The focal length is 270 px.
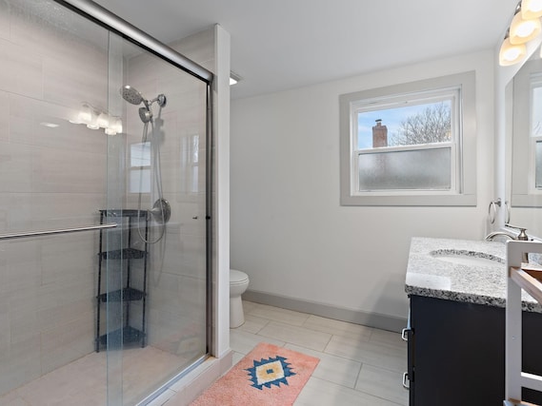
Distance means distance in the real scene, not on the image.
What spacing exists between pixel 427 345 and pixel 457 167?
1.81m

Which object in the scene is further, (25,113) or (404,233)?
(404,233)

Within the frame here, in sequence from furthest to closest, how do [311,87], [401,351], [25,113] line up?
[311,87] > [401,351] > [25,113]

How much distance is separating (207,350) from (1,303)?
1.18m

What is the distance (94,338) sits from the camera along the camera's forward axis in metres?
1.71

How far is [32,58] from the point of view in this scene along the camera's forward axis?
1.46 metres

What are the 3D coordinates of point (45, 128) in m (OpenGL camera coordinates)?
(-1.26, 0.41, -1.49)

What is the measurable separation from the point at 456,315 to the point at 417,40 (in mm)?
1899

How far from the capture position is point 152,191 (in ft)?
5.60

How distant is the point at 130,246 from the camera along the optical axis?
1.57m

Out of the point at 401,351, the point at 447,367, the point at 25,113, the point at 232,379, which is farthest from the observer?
the point at 401,351

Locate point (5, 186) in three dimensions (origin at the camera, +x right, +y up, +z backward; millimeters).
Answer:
(-1359, 83, -1367)

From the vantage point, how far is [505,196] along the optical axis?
5.89 feet

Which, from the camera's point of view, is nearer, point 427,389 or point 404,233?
point 427,389

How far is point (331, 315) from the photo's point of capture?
2.58m

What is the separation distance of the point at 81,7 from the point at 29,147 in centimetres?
79

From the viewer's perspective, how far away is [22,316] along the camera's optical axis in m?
1.52

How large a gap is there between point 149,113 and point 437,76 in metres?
2.22

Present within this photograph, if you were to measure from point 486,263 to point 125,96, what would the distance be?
222 centimetres

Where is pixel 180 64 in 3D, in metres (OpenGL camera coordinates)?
(-0.55, 0.84, -1.62)

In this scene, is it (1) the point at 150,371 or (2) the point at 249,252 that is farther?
(2) the point at 249,252

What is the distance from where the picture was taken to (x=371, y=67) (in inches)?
91.8

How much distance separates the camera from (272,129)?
9.43ft
